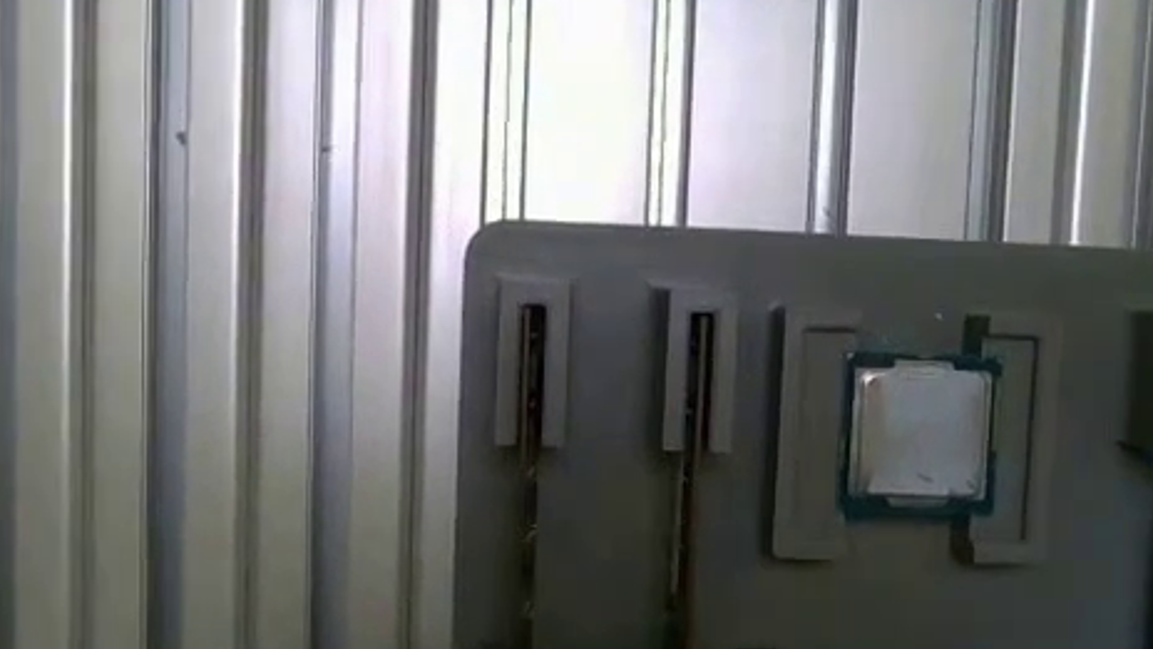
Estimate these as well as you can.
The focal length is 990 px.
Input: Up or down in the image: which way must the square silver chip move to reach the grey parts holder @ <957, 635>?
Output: down
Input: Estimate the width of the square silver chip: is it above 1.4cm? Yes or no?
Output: yes
